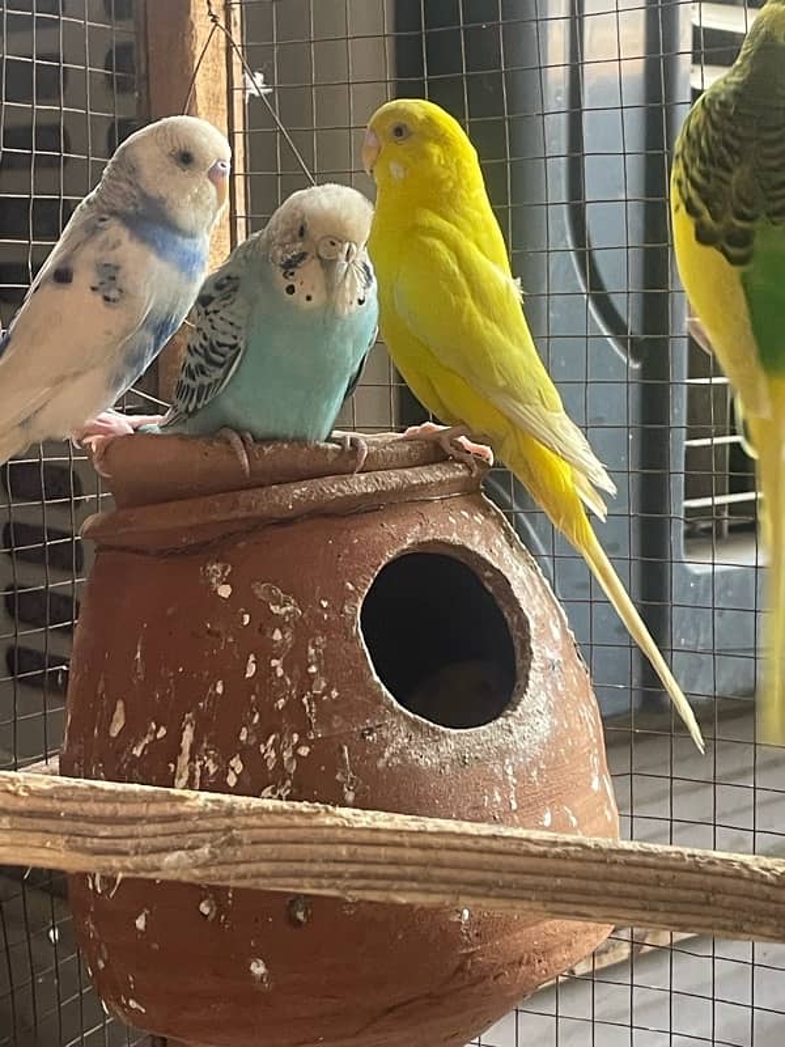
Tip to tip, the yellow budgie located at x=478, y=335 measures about eighteen centimetres.
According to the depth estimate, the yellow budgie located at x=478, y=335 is forty-four centimetres from the camera.
